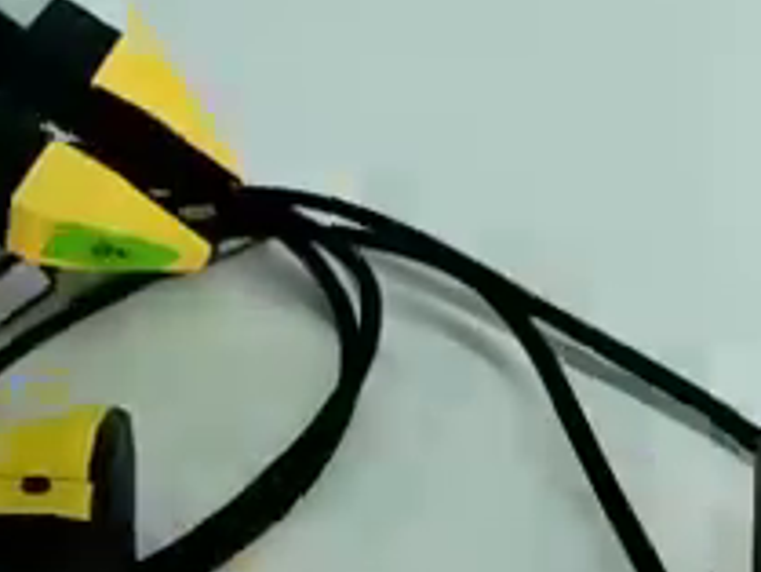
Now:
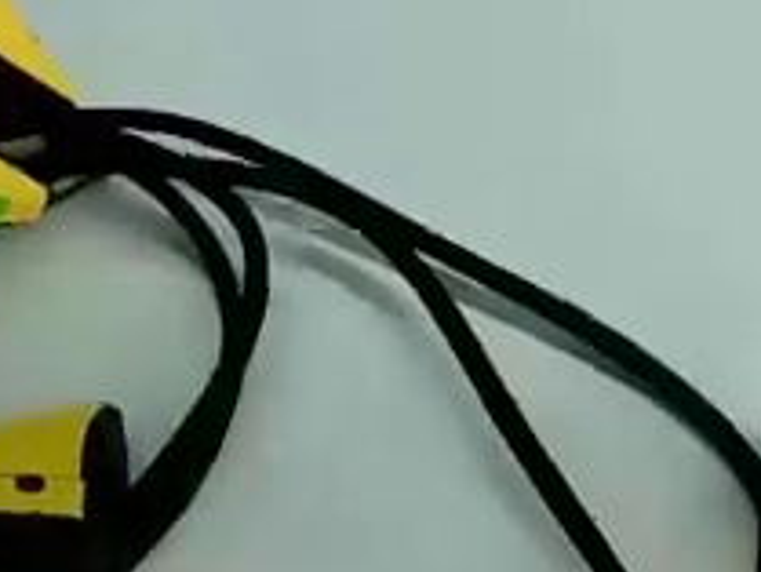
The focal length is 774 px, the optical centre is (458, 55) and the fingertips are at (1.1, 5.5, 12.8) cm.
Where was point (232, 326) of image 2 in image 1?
[348, 370]
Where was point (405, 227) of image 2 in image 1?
[523, 296]
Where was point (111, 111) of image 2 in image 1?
[273, 189]
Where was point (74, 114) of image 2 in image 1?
[240, 189]
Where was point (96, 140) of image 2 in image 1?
[259, 211]
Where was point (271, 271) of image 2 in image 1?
[388, 322]
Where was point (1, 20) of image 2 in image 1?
[179, 102]
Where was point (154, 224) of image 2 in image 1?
[298, 282]
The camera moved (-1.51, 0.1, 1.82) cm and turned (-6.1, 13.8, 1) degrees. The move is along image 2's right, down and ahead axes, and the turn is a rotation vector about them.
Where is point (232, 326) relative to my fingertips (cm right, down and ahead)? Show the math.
Match in image 1: (348, 370)
Lens distortion: too large to triangulate
Depth by eye ≈ 12.9 cm
Right of the camera ≈ -4.1 cm
Down from the camera ≈ 4.9 cm
From the fingertips = (right, down, depth) − fingertips = (-4.1, 4.9, 12.9) − (1.1, 5.5, 12.8) = (-5.2, -0.6, 0.1) cm
Between the fingers? no
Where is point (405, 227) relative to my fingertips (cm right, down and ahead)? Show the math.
Match in image 1: (523, 296)
Lens distortion: small
With the camera's turn undone = (523, 296) rotated by (6.1, -13.8, -1) degrees = (339, 210)
Disparity in x = 339 − 405 = -66 px
Pixels from centre = 339 − 458 = -119 px
Depth = (focal length × move right − pixels from centre × move ahead) ÷ disparity = (774 × (-1.51) − (-119) × 1.82) ÷ (-66) = (-1168.74 − (-216.58)) ÷ (-66) = -952.16 ÷ (-66) = 14.4 cm
Right of the camera = (x − centre x) × depth ÷ focal length = (405 − 458) × 14.4 ÷ 774 = -1.0 cm
Down from the camera = (y − centre y) × depth ÷ focal length = (227 − 55) × 14.4 ÷ 774 = 3.2 cm
From the fingertips = (right, down, depth) − fingertips = (-1.0, 3.2, 14.4) − (1.1, 5.5, 12.8) = (-2.1, -2.3, 1.6) cm
Between the fingers? no
